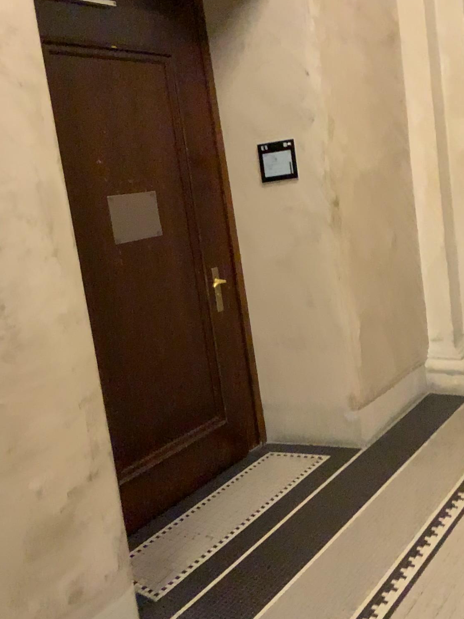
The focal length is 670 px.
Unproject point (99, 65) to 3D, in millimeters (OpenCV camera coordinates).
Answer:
(-587, -1083, 2950)

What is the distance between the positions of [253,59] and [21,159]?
1860 mm

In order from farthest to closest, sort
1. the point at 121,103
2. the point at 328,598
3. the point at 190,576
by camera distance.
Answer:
the point at 121,103, the point at 190,576, the point at 328,598

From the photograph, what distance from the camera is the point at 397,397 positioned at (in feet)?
13.3

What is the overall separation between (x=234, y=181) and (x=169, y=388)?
1180mm

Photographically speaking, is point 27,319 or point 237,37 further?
point 237,37

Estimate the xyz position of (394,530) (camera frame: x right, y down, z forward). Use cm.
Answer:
(67, 91, 277)

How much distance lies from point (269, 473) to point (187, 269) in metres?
1.14

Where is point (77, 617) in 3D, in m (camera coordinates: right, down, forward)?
(-0.48, 0.96, 2.15)

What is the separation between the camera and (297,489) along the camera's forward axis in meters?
3.26

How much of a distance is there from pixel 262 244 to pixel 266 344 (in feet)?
1.88

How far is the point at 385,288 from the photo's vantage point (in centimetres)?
396

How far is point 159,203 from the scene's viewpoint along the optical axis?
3.24 m

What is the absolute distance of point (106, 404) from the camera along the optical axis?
2957mm

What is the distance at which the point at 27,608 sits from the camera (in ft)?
6.55

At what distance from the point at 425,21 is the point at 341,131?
3.76 feet

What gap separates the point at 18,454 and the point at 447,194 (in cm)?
325

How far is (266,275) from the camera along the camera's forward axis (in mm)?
3690

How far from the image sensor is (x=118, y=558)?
2.29 metres

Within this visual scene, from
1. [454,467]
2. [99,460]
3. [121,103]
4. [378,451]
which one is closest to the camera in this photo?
[99,460]

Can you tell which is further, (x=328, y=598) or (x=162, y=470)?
(x=162, y=470)

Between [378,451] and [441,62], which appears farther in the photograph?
[441,62]

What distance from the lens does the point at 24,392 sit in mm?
1977
